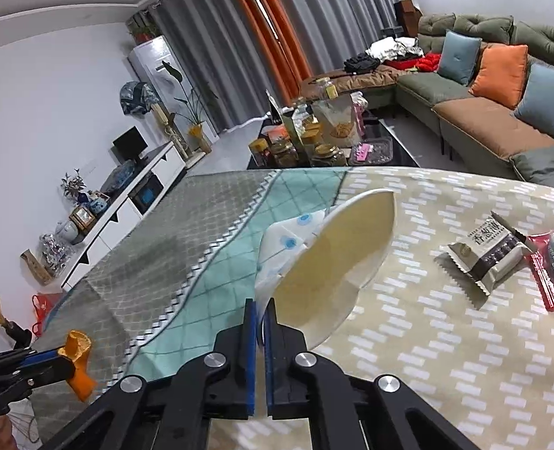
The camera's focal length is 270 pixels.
(1) whats closer to the camera the spot at pixel (246, 316) or the spot at pixel (92, 437)
[A] the spot at pixel (92, 437)
[B] the spot at pixel (246, 316)
Solution: A
(2) Find out if the spot at pixel (307, 396) is farther than 120 millimeters from the camera
[A] Yes
[B] No
Solution: B
(3) Looking at this photo, what's the depth of the spot at pixel (469, 253)?
[A] 68 millimeters
[B] 147 millimeters
Solution: B
(4) Estimate the real-world distance between the spot at pixel (146, 141) and the spot at pixel (215, 16).
[A] 1223 millimeters
[B] 2696 millimeters
[C] 1816 millimeters
Solution: C
(5) What depth would a depth sensor at the camera report for the spot at pixel (277, 398)?
[A] 65 millimeters
[B] 281 millimeters
[C] 173 millimeters
[D] 106 millimeters
Solution: A
(6) Checking: how far is the spot at pixel (215, 16) from my camera right now?
[A] 1664 millimeters
[B] 2545 millimeters
Solution: B
